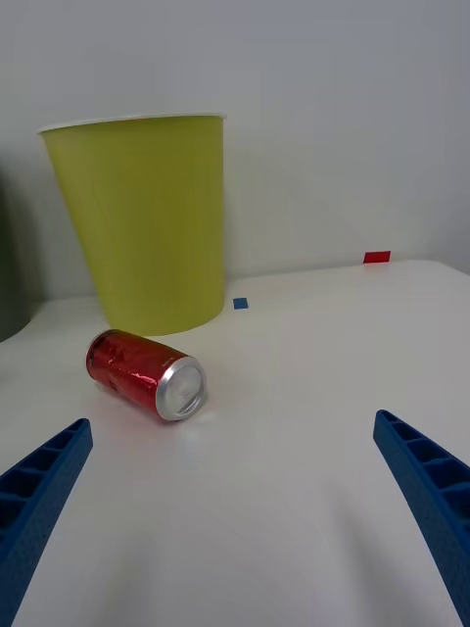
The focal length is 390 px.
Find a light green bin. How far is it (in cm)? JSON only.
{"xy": [142, 221], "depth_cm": 39.1}
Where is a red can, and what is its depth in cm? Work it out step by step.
Position in the image: (148, 374)
Edge pixels: (132, 403), (161, 344)
Size in the image = √((161 − 132)² + (403 − 344)²) = 66 px
Actual size ≈ 5.3 cm
Distance from the camera = focal length × actual size / size in the image = 390 × 5.3 / 66 = 31.3 cm
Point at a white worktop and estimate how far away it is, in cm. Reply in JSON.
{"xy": [293, 470], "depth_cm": 25.2}
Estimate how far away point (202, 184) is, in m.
0.405
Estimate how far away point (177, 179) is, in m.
0.382
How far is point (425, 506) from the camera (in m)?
0.106
